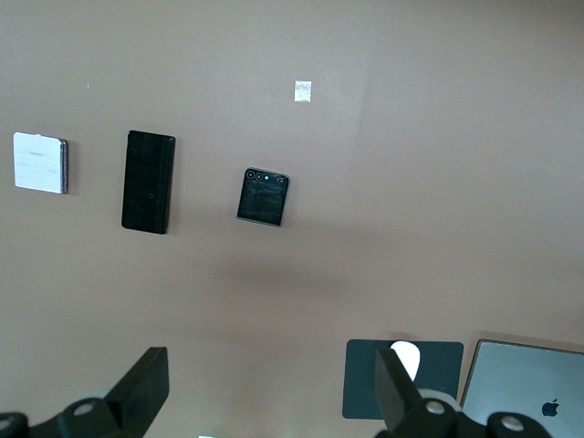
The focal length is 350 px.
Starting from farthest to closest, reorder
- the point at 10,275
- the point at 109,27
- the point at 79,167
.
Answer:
the point at 10,275 → the point at 79,167 → the point at 109,27

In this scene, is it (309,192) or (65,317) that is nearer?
(309,192)

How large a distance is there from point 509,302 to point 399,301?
18.9 cm

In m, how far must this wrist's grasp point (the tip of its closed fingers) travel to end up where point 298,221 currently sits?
0.416

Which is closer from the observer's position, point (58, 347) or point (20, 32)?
point (20, 32)

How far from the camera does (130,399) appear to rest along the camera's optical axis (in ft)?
0.386

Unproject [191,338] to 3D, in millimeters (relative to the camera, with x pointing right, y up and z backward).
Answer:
(-183, -204, -621)

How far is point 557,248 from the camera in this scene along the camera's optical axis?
57.8 cm

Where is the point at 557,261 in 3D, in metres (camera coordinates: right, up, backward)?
(0.436, -0.064, -0.583)

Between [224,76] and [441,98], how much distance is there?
328 mm

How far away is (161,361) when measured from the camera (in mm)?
144

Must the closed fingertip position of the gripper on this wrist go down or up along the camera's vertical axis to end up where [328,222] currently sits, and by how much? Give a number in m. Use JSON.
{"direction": "up", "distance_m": 0.064}

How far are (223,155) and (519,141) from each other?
1.512 ft

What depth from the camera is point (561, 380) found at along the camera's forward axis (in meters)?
0.616

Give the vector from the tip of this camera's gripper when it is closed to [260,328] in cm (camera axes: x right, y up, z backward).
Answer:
(-4.9, -12.2, -45.1)

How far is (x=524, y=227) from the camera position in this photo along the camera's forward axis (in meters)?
0.572

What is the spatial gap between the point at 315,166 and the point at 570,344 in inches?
21.45

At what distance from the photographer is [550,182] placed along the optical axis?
55.5 cm

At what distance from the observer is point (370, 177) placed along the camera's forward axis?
55.8 cm

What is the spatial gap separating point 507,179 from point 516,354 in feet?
1.002

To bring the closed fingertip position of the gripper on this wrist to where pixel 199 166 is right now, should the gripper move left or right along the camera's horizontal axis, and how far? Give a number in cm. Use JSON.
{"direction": "left", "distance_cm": 14.0}

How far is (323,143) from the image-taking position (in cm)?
54.8

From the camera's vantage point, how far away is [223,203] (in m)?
0.570

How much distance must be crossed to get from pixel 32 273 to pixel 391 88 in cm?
66.2

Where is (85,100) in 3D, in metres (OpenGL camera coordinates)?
(-0.322, 0.188, -0.538)

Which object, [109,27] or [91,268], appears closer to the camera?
[109,27]

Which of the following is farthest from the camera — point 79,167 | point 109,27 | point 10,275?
point 10,275
